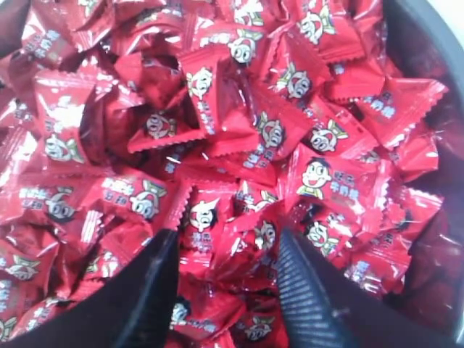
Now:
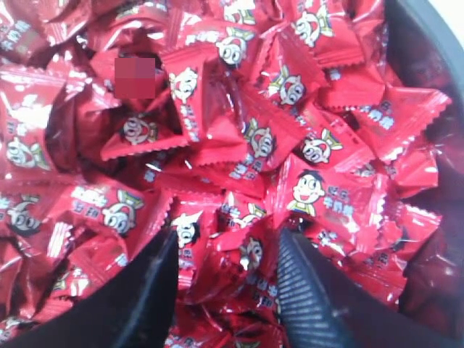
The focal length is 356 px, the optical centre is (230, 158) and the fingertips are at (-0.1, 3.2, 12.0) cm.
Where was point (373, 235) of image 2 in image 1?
[378, 217]
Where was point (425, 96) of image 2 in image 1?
[424, 85]
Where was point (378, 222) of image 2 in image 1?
[382, 205]
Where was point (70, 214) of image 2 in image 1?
[101, 203]
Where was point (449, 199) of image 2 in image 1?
[450, 182]
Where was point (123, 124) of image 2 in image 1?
[146, 120]
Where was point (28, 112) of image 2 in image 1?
[64, 111]
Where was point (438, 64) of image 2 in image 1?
[435, 55]
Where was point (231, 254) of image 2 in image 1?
[247, 235]
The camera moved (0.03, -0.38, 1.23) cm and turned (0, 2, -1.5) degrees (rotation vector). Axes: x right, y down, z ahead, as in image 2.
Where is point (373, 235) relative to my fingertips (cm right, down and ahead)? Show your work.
Match in image 1: (378, 217)
Lens distortion: small
With the camera's turn undone = (378, 217) rotated by (0, -2, 1.5) degrees = (362, 220)
Disparity in y = 220 - 235 = -15 px
Pixels from centre = 220 - 158 = 62 px
Depth = (focal length · move down - pixels from centre · move ahead) / disparity = (356 · (-0.38) - 62 · 1.23) / (-15) = (-135.28 - 76.26) / (-15) = -211.54 / (-15) = 14.1 cm
Right of the camera = (x - centre x) · depth / focal length = (373 - 230) · 14.1 / 356 = 5.7 cm
Down from the camera = (y - centre y) · depth / focal length = (235 - 158) · 14.1 / 356 = 3.0 cm
Offset = (right, down, depth) - fingertips = (5.7, 3.0, 14.1) - (-0.1, 3.2, 12.0) = (5.8, -0.2, 2.1) cm
Would closing now pinch that exact spot? no
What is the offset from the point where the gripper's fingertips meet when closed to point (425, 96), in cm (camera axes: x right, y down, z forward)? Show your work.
Match in image 1: (424, 85)
Lens distortion: small, but the shift is too small to rely on once the turn is undone
Estimated depth ≈ 12.8 cm
Right of the camera = (x - centre x) · depth / focal length = (425 - 230) · 12.8 / 356 = 7.0 cm
Down from the camera = (y - centre y) · depth / focal length = (96 - 158) · 12.8 / 356 = -2.2 cm
Offset = (right, down, depth) - fingertips = (7.0, -2.2, 12.8) - (-0.1, 3.2, 12.0) = (7.1, -5.4, 0.8) cm
Would closing now pinch that exact spot? no
